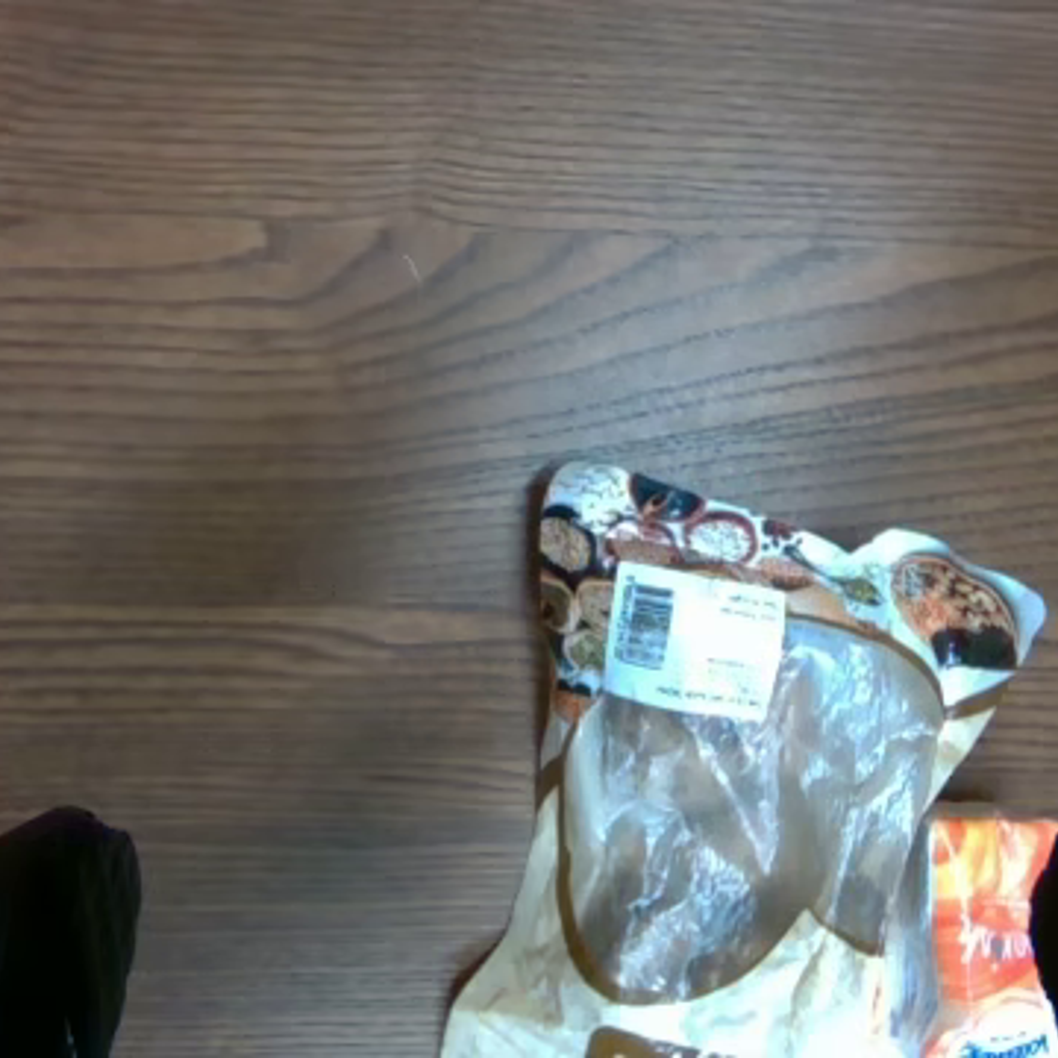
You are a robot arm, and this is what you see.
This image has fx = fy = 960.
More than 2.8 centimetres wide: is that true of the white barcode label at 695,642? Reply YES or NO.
YES
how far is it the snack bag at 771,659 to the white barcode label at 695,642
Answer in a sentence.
I get 2.2 centimetres.
